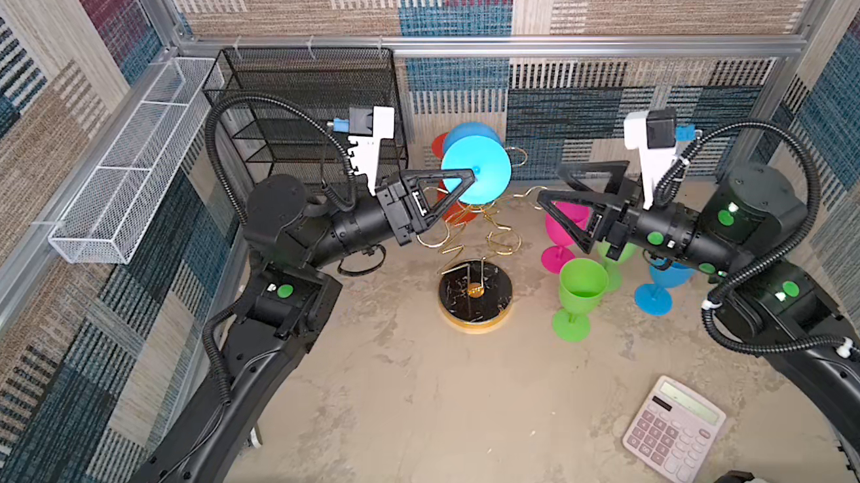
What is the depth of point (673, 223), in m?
0.498
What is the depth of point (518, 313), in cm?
100.8
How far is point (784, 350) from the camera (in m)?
0.450
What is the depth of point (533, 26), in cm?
95.5
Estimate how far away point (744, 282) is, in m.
0.477
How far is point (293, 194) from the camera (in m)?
0.452
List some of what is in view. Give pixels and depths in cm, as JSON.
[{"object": "pink calculator", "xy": [672, 415], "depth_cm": 84.5}]
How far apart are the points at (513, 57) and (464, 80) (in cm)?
11.2
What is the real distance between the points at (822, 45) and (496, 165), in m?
0.786
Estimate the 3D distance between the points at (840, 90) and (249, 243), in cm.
99.3
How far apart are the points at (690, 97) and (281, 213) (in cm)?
96.1
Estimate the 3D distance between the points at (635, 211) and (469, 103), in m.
0.692
